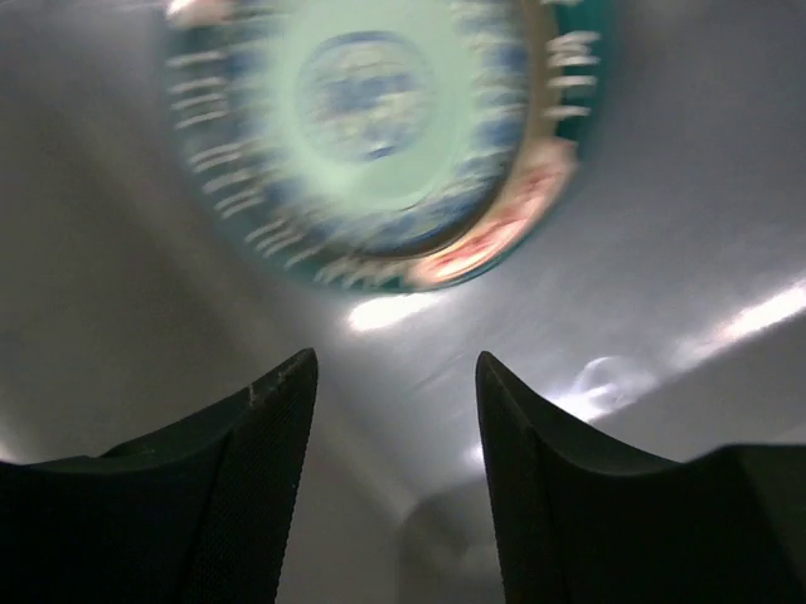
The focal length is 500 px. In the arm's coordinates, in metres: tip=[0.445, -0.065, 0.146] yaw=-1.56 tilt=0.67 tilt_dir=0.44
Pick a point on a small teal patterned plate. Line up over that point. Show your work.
Small teal patterned plate: pixel (379, 113)
Where the gripper would land: (467, 286)
Offset right in the picture ≈ -0.045 m
Offset up in the picture ≈ 0.079 m
Picture right, in the arm's axes = (cos(yaw), sin(yaw)) = (cos(-1.56), sin(-1.56)) = (0.011, -1.000)
Picture up, in the arm's axes = (-sin(yaw), cos(yaw)) = (1.000, 0.011)
Move = offset right × picture right + offset up × picture up = -0.045 × (0.011, -1.000) + 0.079 × (1.000, 0.011) = (0.079, 0.046) m
Target = tip + move = (0.445, -0.065) + (0.079, 0.046) = (0.524, -0.019) m
Distance to move = √(0.079² + 0.046²) = 0.091 m
Lined up to begin with (within 0.02 m)? 0.091 ≥ 0.02, so no
